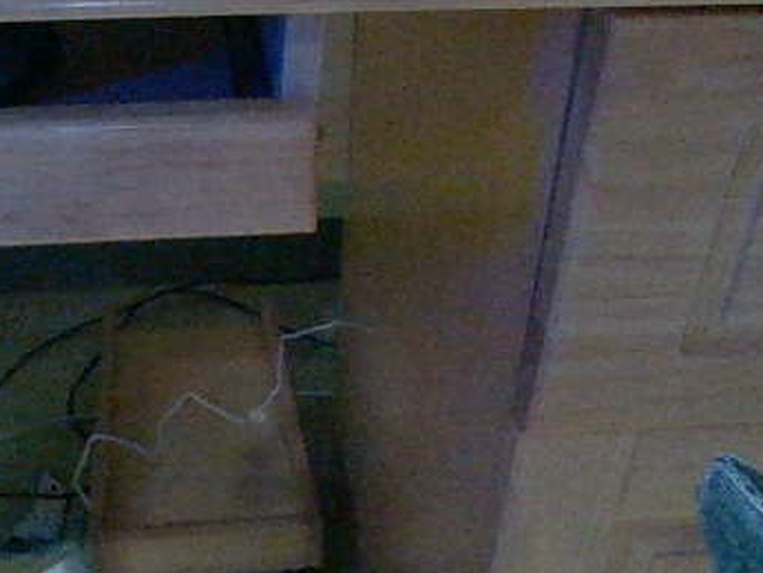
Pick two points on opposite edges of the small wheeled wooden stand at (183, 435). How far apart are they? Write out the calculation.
True size ≈ 26.5 cm
Endpoints: (86, 443), (300, 426)
Apparent size = √((300 − 86)² + (443 − 426)²) = 215 px
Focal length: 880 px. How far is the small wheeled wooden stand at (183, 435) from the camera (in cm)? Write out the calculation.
Depth = focal length × true size ÷ apparent size = 880 × 26.5 ÷ 215 = 108.5 cm
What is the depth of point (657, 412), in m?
0.415
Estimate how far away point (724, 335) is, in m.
0.391
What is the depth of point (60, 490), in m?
1.163
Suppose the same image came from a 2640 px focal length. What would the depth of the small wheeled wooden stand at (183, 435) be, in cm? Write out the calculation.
Depth = focal length × true size ÷ apparent size = 2640 × 26.5 ÷ 215 = 325.4 cm
